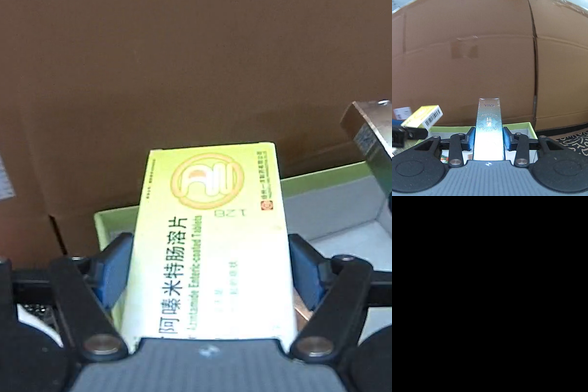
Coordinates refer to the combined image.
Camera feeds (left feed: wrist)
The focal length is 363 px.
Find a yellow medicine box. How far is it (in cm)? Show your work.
Location: (212, 251)
Edges: (133, 245), (288, 245)
Span in the image = 288 - 133 = 155 px
True span ≈ 5.9 cm
Distance from the camera = focal length * true span / span in the image = 363 * 5.9 / 155 = 13.8 cm
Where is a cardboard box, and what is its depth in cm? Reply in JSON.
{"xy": [159, 7], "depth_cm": 19.2}
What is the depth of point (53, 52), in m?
0.182
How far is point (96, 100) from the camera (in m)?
0.208
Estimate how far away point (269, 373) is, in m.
0.054
